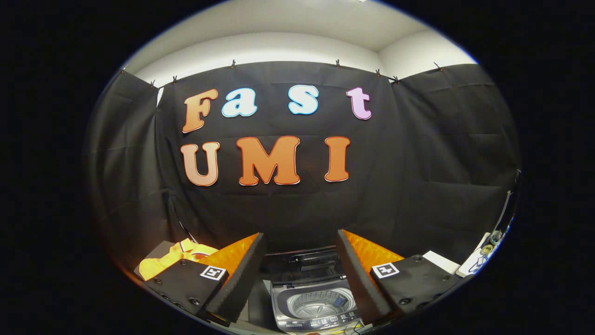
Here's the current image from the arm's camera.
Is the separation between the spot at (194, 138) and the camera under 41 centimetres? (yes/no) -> No.
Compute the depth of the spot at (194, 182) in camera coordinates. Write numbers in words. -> Eighty centimetres.
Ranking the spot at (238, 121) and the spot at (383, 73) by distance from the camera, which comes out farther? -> The spot at (383, 73).
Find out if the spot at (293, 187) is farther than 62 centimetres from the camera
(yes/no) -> Yes.
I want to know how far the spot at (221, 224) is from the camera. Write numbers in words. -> Eighty-nine centimetres.
